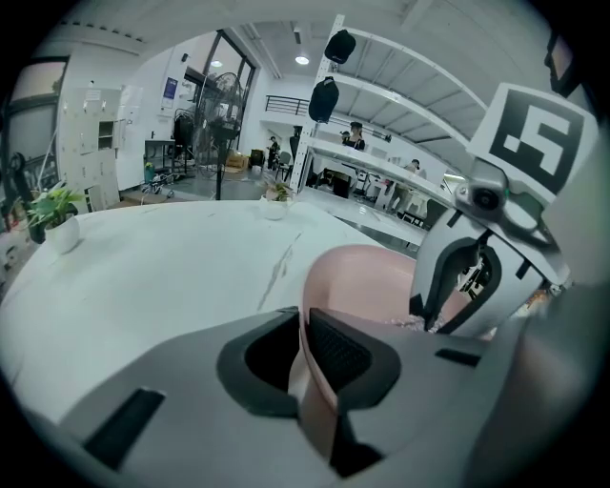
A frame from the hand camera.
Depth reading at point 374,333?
Estimated at 6.2 cm.
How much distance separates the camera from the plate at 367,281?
19.1 cm from the camera.
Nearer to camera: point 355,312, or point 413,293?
Pretty sure it's point 413,293.
